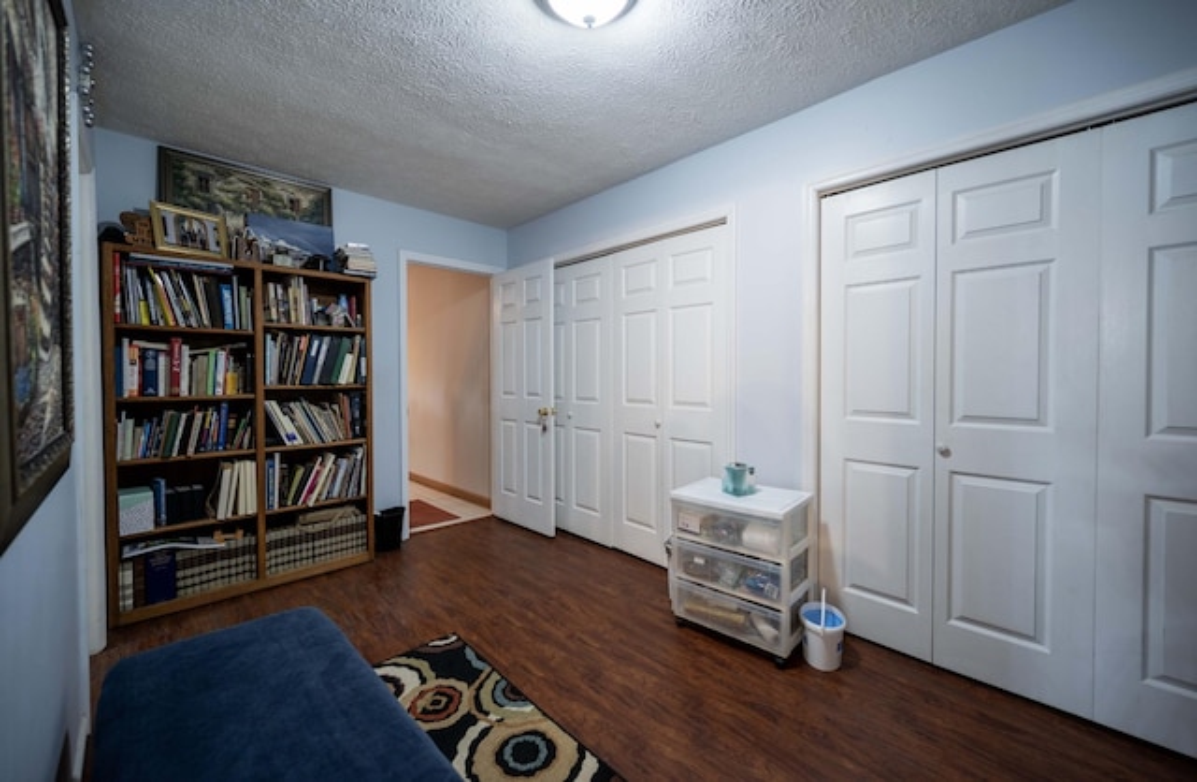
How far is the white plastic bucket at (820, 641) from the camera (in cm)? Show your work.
Edges: (819, 601), (819, 671)
Real size ≈ 28.7 cm
Apparent size = 671 - 601 = 70 px
Focal length ≈ 470 px
Depth = focal length × real size / apparent size = 470 × 28.7 / 70 = 192.7 cm
